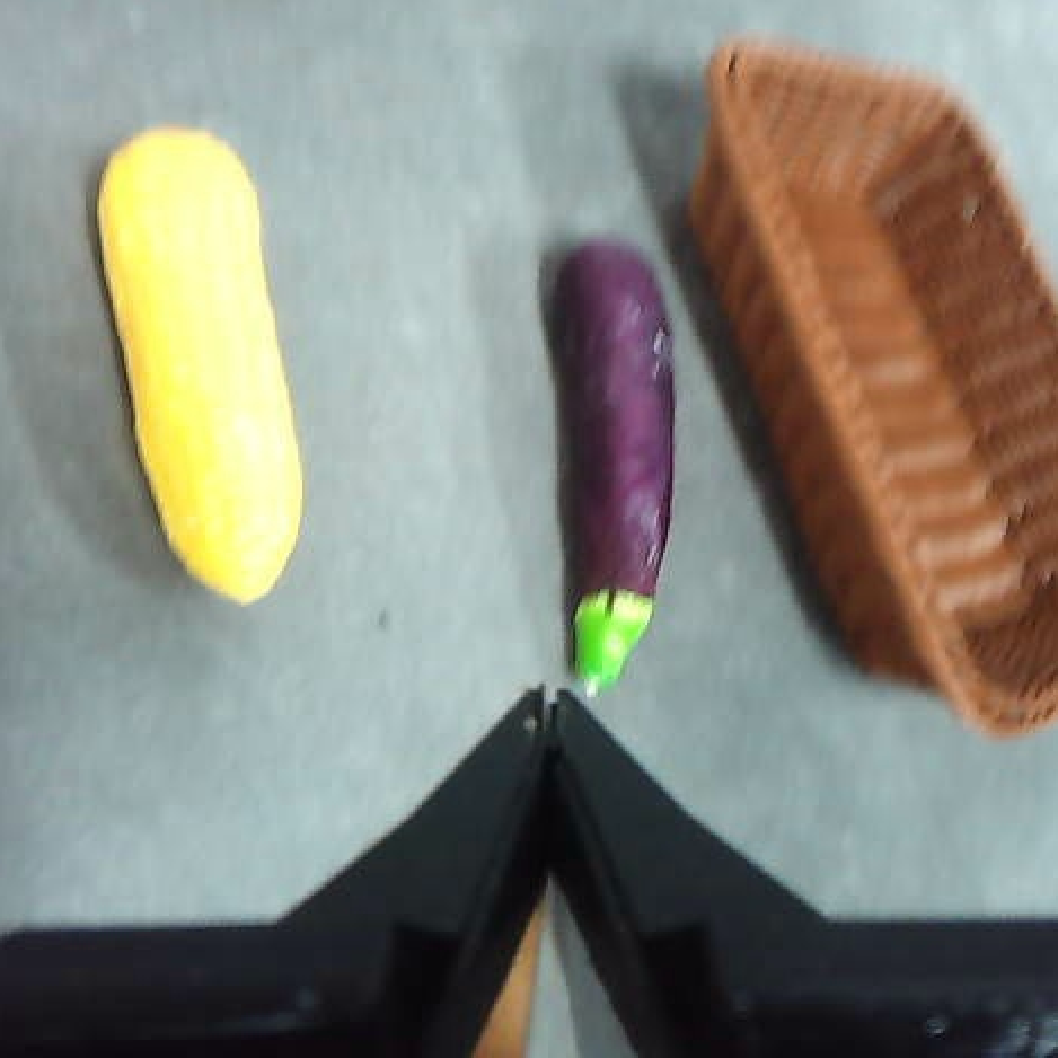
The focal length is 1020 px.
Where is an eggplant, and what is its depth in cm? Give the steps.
Pixel: (614, 438)
Edges: (604, 241), (631, 653)
Span in the image = sqrt((631 - 604)**2 + (653 - 241)**2) = 413 px
Actual span ~ 15.1 cm
Depth = focal length * actual span / span in the image = 1020 * 15.1 / 413 = 37.3 cm
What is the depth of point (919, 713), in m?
0.428
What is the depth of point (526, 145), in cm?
41.3
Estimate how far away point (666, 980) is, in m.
0.065
